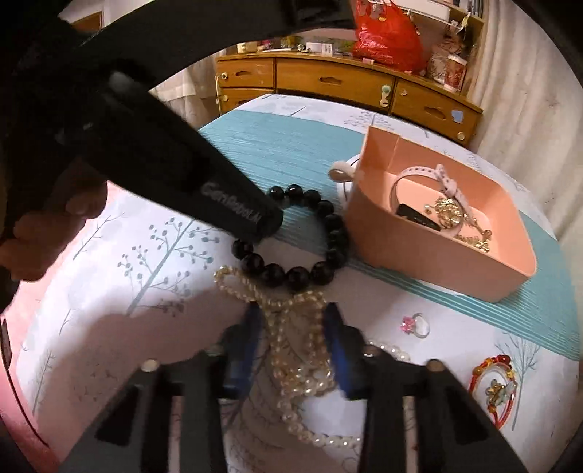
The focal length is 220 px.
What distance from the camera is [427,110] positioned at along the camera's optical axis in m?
0.591

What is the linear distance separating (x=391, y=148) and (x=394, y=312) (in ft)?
0.542

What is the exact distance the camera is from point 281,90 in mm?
801

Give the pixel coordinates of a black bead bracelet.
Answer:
[320, 240]

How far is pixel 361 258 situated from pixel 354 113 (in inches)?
12.60

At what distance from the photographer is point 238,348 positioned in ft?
0.265

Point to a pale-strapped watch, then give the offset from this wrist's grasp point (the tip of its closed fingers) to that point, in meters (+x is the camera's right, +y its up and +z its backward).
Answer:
(419, 189), offset (0.136, 0.103, -0.078)

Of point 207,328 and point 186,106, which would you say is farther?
point 186,106

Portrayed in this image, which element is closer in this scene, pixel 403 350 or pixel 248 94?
pixel 403 350

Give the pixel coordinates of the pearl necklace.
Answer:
(291, 349)

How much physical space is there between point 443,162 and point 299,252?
181 mm

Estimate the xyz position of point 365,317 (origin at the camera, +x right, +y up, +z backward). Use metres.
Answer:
(0.046, -0.042, -0.130)

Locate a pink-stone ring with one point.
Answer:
[417,325]

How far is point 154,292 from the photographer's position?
0.447 ft

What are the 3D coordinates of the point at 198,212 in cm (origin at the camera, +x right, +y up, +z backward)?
(-3.9, 1.6, -8.7)

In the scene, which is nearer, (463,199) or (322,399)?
(322,399)

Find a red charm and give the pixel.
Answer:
(495,392)

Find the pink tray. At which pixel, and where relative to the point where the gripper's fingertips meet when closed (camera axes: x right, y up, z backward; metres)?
(430, 254), offset (0.088, 0.034, 0.004)

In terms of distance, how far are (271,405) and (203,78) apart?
1329mm

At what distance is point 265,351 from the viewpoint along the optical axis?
0.118 m

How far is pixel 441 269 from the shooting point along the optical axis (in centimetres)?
13.0

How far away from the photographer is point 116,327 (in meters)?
0.118

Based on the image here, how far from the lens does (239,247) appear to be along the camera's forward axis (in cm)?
14.9
